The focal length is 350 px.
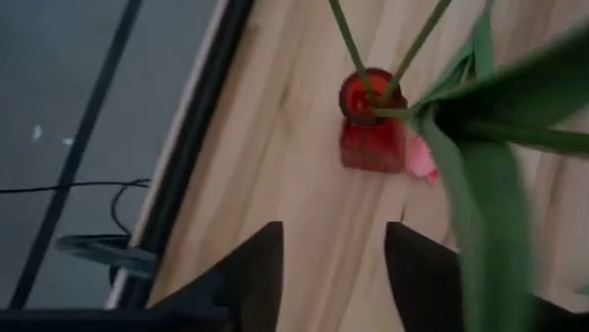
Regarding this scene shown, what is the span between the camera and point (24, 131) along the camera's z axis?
1594mm

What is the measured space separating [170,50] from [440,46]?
54.54 inches

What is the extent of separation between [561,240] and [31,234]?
179.4cm

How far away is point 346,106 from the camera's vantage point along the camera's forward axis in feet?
0.706

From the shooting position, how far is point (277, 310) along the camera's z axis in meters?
0.094

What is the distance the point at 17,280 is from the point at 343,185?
169.5 centimetres

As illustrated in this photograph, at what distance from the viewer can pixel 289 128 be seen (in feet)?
1.096

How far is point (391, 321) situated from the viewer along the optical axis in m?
0.279

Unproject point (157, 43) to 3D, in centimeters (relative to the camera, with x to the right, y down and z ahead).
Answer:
(-56.9, -51.1, 150.8)

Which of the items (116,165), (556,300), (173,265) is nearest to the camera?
(556,300)

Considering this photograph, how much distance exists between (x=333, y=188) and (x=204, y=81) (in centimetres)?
16.4

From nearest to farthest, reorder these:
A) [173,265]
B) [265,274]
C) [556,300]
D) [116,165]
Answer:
[265,274] → [556,300] → [173,265] → [116,165]

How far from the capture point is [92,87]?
1.550 meters

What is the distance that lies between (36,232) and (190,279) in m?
1.507

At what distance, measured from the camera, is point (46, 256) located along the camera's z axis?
1.444 metres

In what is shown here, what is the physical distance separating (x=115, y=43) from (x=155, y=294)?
152.6 cm

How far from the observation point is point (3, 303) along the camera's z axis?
57.14 inches

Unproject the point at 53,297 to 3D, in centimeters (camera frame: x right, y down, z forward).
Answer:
(-94.3, 51.7, 139.8)

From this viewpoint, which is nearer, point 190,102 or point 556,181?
point 556,181

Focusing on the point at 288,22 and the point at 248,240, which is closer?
the point at 248,240

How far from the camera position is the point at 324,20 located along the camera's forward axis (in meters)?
0.346

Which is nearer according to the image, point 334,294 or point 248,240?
point 248,240

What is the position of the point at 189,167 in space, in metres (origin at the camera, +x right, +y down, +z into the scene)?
(-0.102, 0.002, 0.349)
